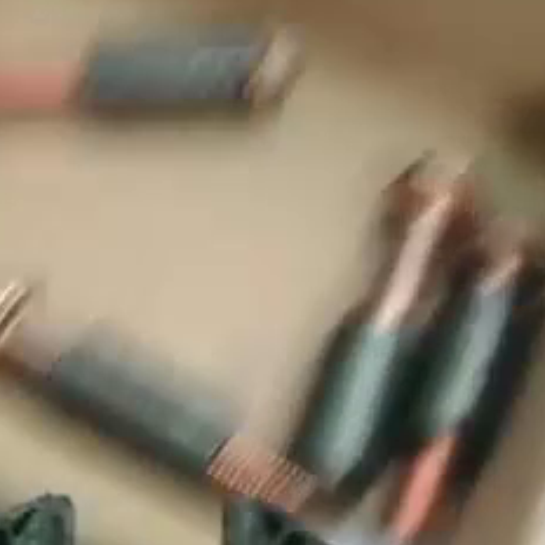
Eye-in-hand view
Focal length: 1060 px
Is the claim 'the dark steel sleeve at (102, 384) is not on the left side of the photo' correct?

no

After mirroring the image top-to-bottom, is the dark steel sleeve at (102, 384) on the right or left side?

left

